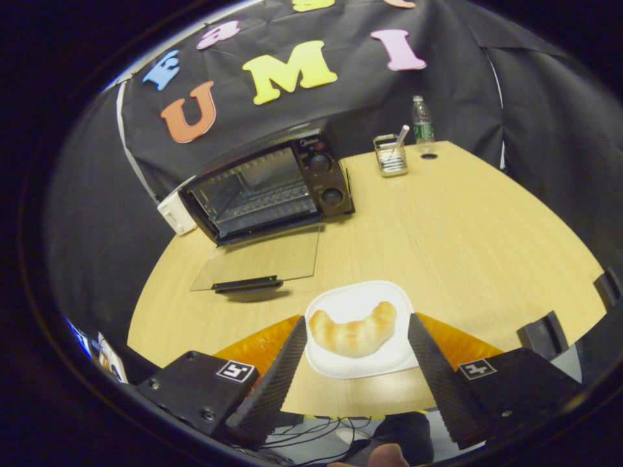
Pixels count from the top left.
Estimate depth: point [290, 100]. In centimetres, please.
68.2 cm

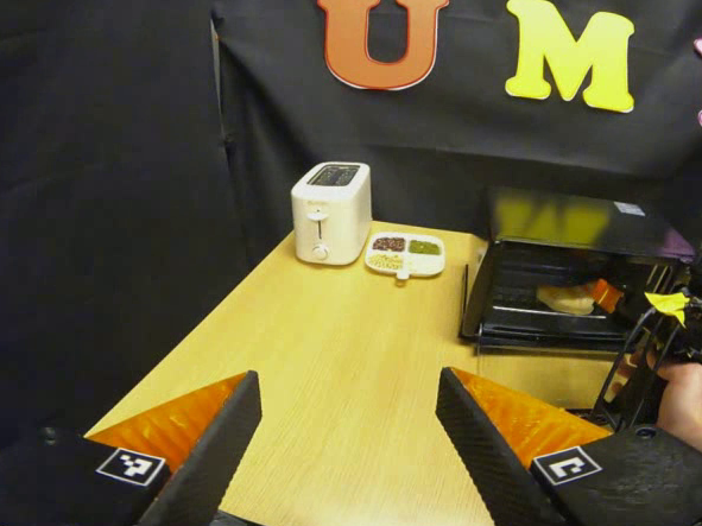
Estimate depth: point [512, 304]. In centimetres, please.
49.3 cm

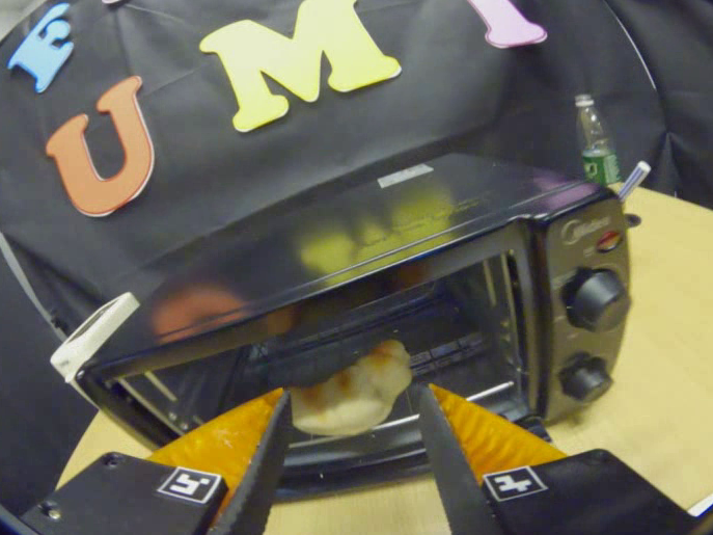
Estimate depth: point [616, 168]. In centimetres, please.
41.6 cm

